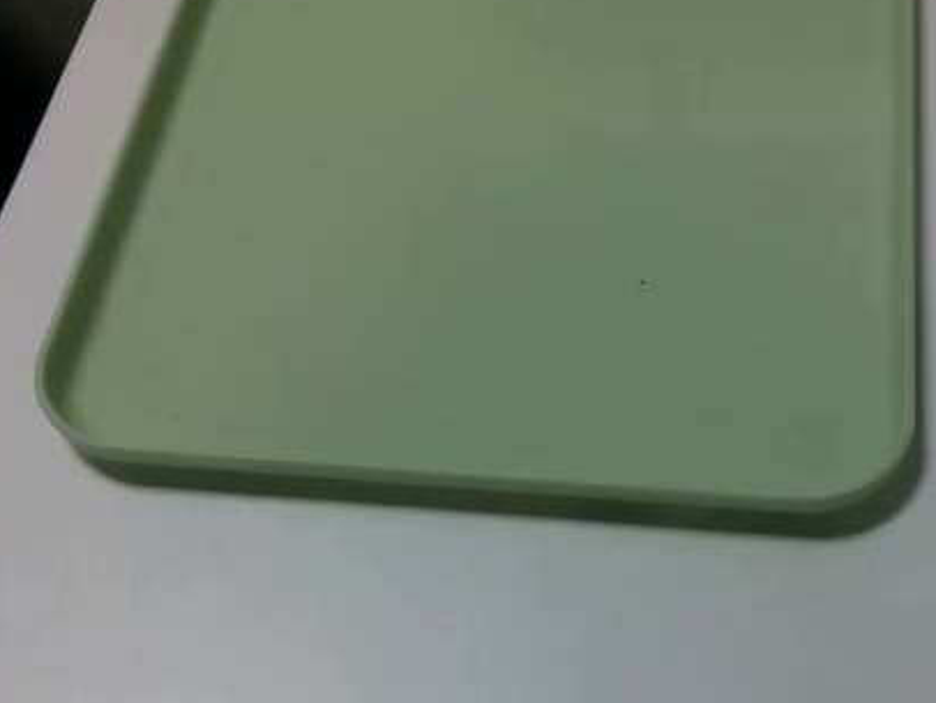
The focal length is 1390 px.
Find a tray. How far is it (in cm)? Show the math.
Position in the image: (492, 245)
Endpoints: (86, 250), (916, 250)
Size in the image = 916 - 86 = 830 px
True size ~ 26.4 cm
Depth = focal length * true size / size in the image = 1390 * 26.4 / 830 = 44.2 cm
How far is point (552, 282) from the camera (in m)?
0.447
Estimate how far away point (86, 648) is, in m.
0.385
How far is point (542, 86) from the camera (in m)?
0.490
